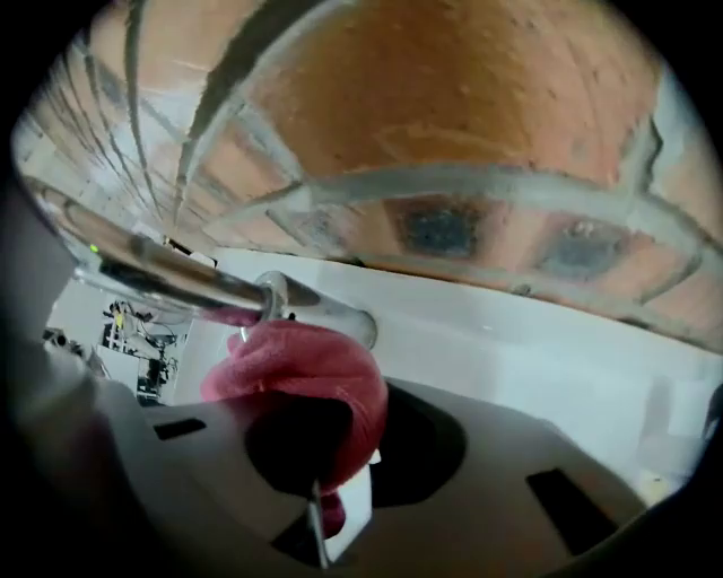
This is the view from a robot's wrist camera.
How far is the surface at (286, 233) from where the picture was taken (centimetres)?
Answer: 13.3 centimeters
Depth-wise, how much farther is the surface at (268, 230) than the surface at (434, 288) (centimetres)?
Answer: 3.4 centimeters
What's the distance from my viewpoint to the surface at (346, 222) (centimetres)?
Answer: 8.9 centimeters
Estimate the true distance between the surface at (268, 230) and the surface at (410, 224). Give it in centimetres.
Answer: 13.1 centimeters
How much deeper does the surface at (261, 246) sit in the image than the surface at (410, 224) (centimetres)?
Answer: 13.2 centimeters
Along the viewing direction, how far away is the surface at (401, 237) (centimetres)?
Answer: 8.2 centimeters
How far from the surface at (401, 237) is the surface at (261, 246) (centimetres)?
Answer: 19.4 centimeters
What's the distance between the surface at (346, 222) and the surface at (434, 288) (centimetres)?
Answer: 7.0 centimeters
